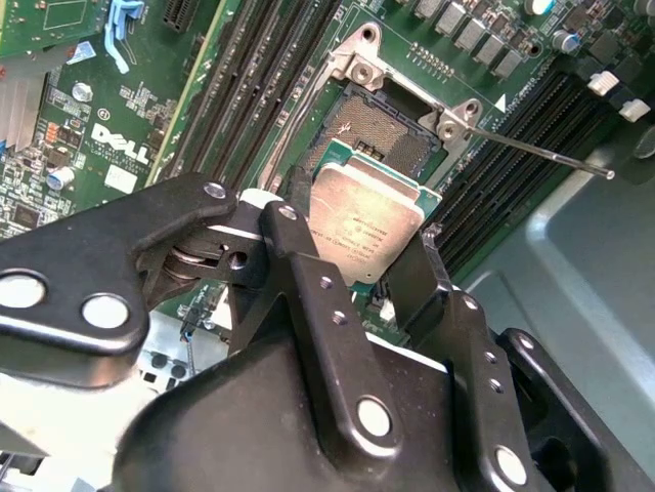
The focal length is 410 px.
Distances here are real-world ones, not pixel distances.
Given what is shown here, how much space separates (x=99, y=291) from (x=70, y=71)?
152 millimetres

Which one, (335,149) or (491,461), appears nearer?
(491,461)

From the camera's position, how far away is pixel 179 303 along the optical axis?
241 mm

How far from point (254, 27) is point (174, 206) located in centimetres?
10.3

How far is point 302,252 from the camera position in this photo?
9.5cm

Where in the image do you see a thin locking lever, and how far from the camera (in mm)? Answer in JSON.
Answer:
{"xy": [542, 153], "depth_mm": 139}

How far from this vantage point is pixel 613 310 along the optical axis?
15.5 centimetres

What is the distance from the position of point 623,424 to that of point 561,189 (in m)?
0.11

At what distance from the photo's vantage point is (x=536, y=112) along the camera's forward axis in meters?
0.18

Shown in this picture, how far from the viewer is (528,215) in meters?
0.21

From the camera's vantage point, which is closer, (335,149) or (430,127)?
(335,149)

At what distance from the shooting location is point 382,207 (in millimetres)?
142

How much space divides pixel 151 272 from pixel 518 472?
0.08 meters

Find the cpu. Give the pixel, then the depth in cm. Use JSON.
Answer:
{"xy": [358, 231], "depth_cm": 14.7}

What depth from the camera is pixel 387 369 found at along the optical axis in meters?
0.08

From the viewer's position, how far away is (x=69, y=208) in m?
0.20

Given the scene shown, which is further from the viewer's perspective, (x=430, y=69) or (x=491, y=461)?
(x=430, y=69)

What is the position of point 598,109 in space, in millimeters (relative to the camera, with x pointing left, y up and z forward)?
(-120, 59, 176)

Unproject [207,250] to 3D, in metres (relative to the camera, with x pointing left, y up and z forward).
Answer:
(0.029, -0.002, 0.100)
